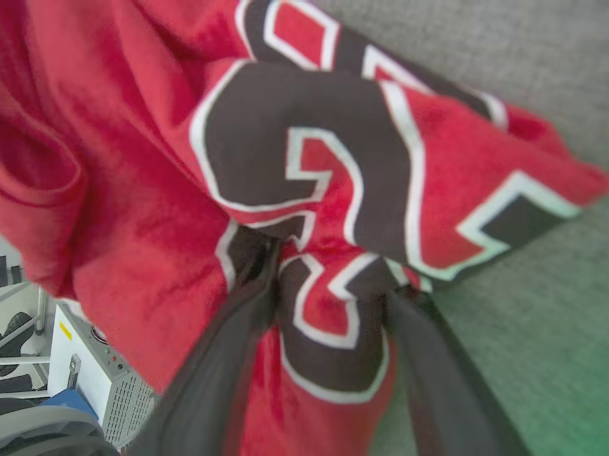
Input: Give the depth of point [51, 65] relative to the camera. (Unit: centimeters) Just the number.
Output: 10.4
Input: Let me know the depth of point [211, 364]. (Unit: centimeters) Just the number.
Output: 6.8
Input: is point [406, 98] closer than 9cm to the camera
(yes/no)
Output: yes
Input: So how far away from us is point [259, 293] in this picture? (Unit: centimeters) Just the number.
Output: 8.5
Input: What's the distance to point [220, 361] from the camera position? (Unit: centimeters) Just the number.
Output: 6.8
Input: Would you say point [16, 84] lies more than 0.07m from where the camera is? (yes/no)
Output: yes
